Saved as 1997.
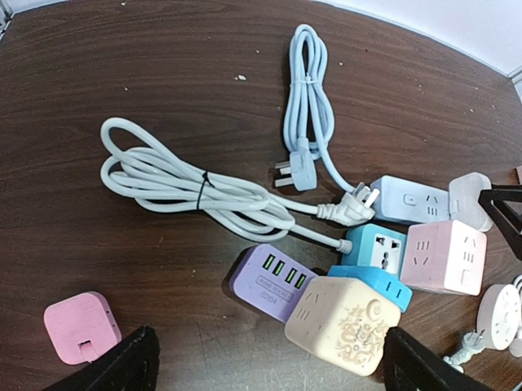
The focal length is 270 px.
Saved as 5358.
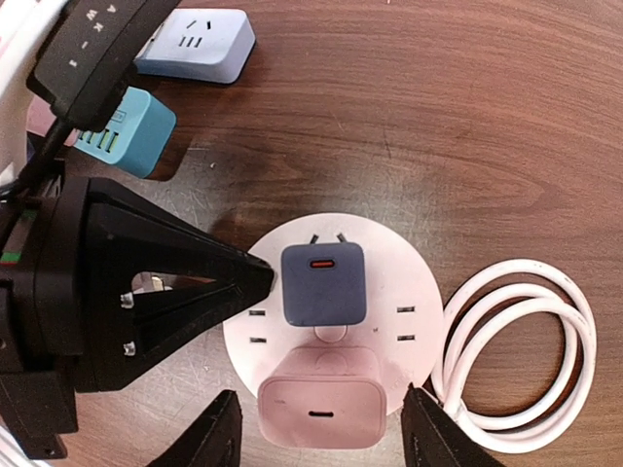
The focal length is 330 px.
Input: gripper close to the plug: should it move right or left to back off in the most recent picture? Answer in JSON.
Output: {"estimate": "right"}
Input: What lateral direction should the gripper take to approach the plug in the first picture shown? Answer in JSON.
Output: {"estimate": "right"}
